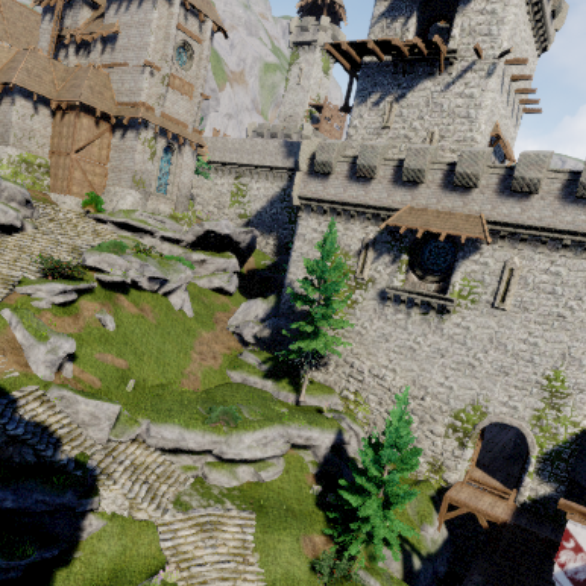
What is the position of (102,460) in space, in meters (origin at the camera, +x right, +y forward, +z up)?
(-8.11, 19.80, -7.19)

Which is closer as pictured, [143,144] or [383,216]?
[383,216]

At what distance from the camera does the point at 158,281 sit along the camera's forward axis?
103 ft

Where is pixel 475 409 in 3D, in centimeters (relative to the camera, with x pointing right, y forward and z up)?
(1022, 2653, -659)

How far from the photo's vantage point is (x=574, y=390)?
2411 cm

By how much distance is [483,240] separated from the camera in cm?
2684

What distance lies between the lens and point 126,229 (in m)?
37.2

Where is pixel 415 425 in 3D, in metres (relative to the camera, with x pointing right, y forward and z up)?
(7.21, 27.83, -7.93)

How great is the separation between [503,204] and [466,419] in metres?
11.8

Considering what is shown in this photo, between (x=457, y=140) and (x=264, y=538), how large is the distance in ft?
90.8

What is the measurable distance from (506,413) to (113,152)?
33.7 m

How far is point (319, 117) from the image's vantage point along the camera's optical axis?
80.7 metres

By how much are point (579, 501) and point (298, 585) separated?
15.2 meters

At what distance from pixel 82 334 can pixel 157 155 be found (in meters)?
19.2

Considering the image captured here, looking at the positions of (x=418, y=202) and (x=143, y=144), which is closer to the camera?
(x=418, y=202)

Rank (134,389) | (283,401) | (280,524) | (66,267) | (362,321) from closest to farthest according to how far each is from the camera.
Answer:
(280,524), (134,389), (66,267), (283,401), (362,321)

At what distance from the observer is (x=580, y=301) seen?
2442cm

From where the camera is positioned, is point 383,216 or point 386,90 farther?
point 386,90

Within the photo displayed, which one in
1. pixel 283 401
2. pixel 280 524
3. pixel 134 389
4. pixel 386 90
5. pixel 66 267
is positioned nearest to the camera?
pixel 280 524

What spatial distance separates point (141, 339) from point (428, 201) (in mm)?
18193

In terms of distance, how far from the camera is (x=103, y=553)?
17.4 metres

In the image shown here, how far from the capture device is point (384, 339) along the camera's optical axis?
97.6 feet

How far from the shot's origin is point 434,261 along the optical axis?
96.4ft
